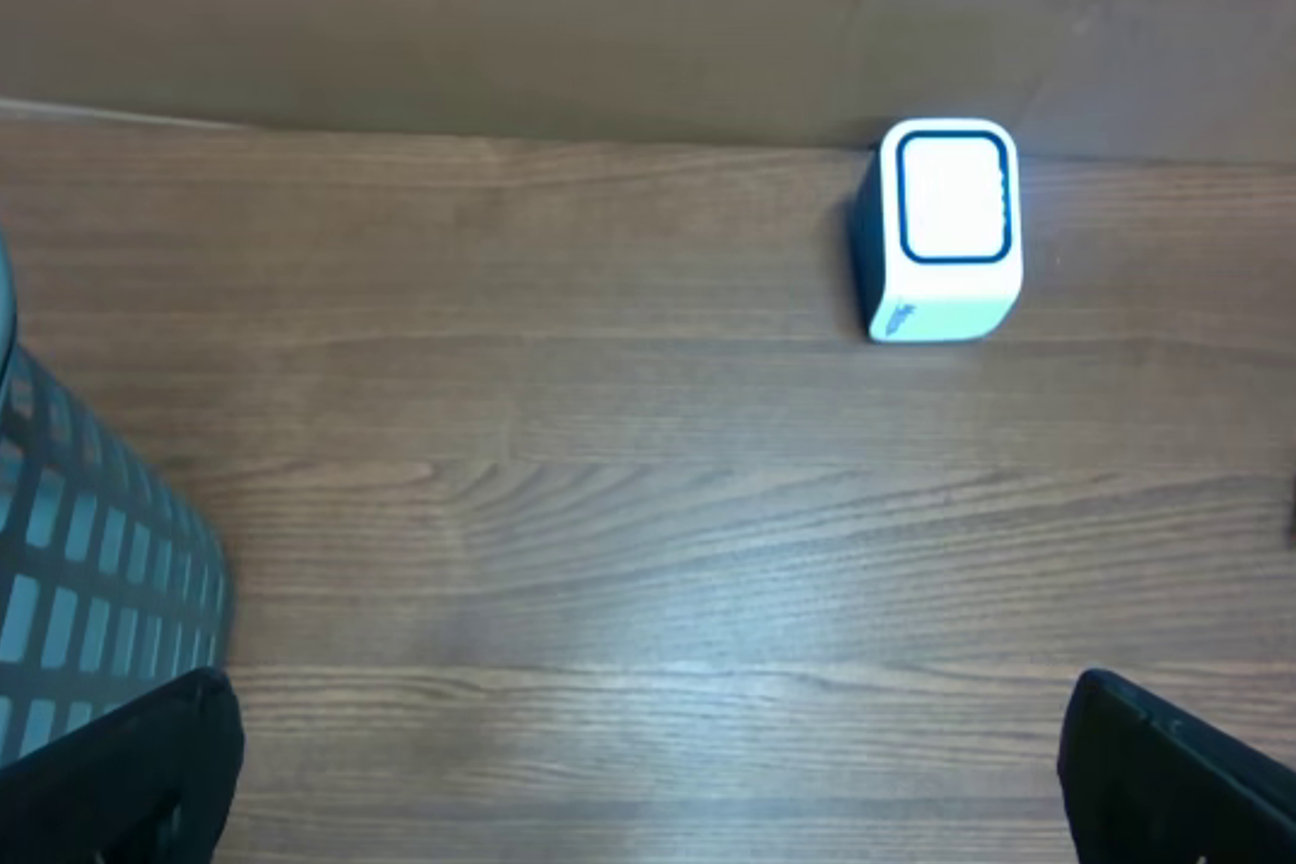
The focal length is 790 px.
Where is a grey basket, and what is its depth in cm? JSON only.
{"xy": [47, 587], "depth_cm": 25.9}
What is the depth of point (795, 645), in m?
0.460
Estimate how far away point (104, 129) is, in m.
0.560
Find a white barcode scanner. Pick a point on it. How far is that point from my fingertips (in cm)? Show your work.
Where the fingertips would meet: at (632, 714), depth ≈ 9.5 cm
White barcode scanner: at (937, 203), depth ≈ 48.6 cm
Ahead = object depth - fingertip depth = 48.6 - 9.5 = 39.1 cm
Right of the fingertips ≈ 18.6 cm
Down from the fingertips ≈ -17.9 cm
Straight-line distance = sqrt(ahead^2 + right^2 + down^2) = sqrt(39.1^2 + 18.6^2 + (-17.9)^2) = 46.9 cm
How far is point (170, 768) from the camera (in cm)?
8.0
